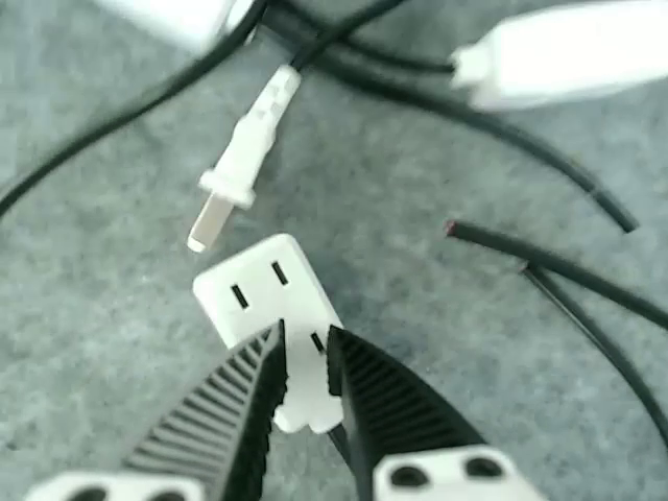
What's the depth of the surface at [650, 360] in this frame?
A. 29.7 cm
B. 13.6 cm
C. 6.3 cm
D. 2.9 cm
=> B
The surface at [303, 82] is how far from the camera?
A. 5.7 cm
B. 12.1 cm
C. 25.4 cm
D. 53.4 cm
=> B
In this picture, how far from the camera is the surface at [211, 147]?
A. 6.3 cm
B. 11.8 cm
=> B
Camera distance of the surface at [449, 102]?
A. 21.6 cm
B. 12.5 cm
C. 4.2 cm
D. 7.3 cm
=> B
How far away from the viewer does the surface at [127, 174] sit?
A. 5.8 cm
B. 16.4 cm
C. 8.2 cm
D. 11.6 cm
=> D
What depth would a depth sensor at the camera report for the surface at [421, 169]?
A. 5.9 cm
B. 12.5 cm
C. 2.8 cm
=> B
Tell me if the surface at [537, 282] is beyond 29 cm from the camera.
A. Yes
B. No
=> B
Please estimate how far the surface at [421, 169] lies from the surface at [537, 282].
A. 4.6 cm
B. 2.5 cm
=> A
